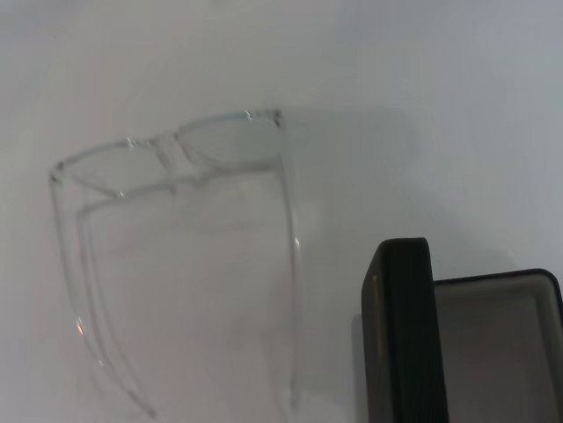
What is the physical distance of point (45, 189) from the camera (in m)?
0.389

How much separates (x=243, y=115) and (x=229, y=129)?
13 mm

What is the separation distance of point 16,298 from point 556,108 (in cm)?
35.5

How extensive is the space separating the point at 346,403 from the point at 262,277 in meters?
0.083

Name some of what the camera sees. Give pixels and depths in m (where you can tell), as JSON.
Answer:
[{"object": "case", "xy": [501, 348], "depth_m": 0.275}, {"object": "glasses", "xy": [171, 150]}]

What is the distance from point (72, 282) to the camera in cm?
35.4

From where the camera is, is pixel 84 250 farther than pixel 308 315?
Yes

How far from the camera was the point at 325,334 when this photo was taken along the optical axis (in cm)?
29.3

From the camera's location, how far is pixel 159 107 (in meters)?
0.383

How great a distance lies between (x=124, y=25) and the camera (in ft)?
1.374

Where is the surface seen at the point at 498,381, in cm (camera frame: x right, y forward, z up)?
(11.2, 27.2, -8.4)

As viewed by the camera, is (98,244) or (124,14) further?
(124,14)

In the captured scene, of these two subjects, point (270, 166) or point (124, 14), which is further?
point (124, 14)

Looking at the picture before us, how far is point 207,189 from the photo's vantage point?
1.140 ft

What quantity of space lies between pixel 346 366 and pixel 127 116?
232mm

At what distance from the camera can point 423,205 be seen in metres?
0.301

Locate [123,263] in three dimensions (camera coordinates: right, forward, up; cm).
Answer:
(-9.8, 34.7, -3.2)

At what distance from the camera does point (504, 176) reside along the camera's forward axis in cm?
29.3
